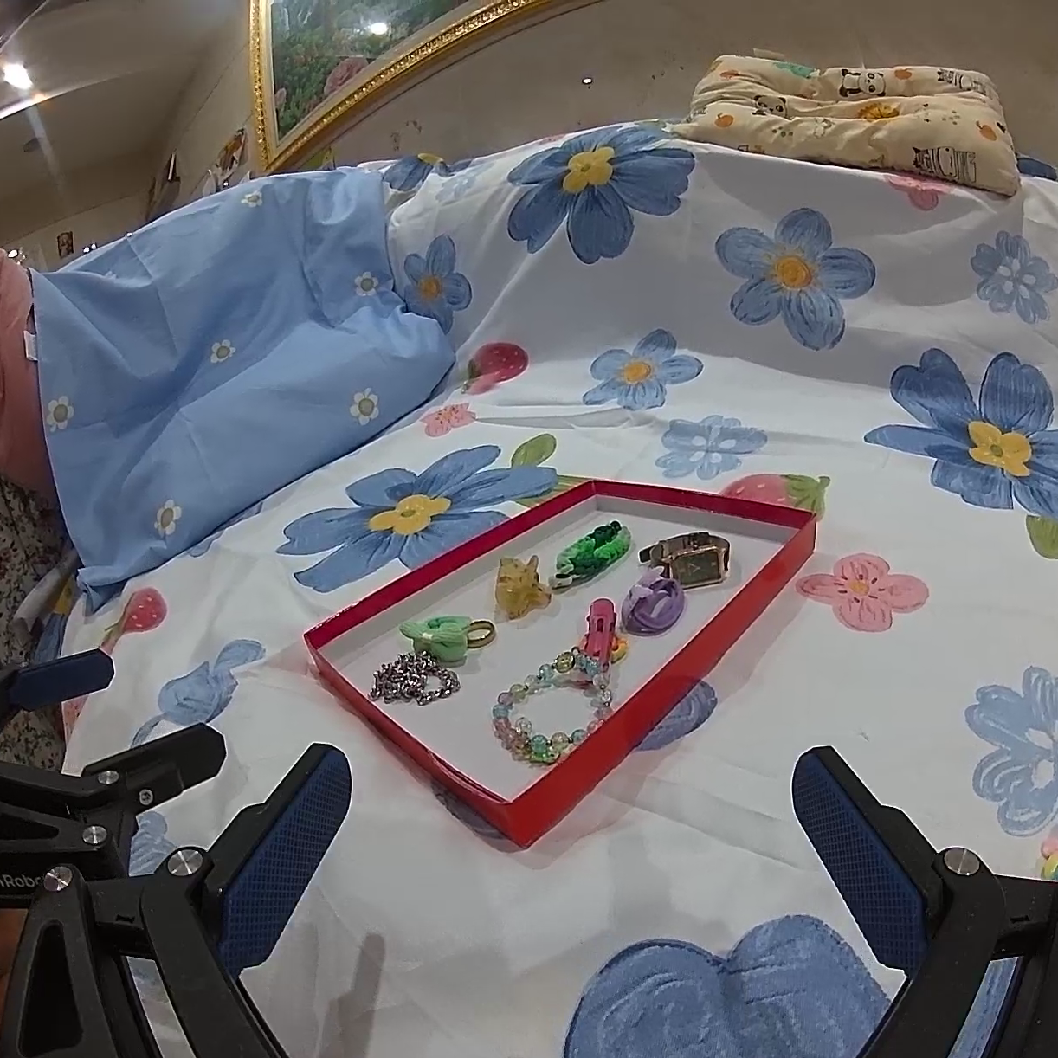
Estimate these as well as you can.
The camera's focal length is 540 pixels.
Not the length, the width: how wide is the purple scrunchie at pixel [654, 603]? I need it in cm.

~3.4 centimetres

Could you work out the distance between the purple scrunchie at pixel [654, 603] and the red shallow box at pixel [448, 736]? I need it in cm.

~14.1 centimetres

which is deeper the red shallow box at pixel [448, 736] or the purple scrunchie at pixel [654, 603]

the purple scrunchie

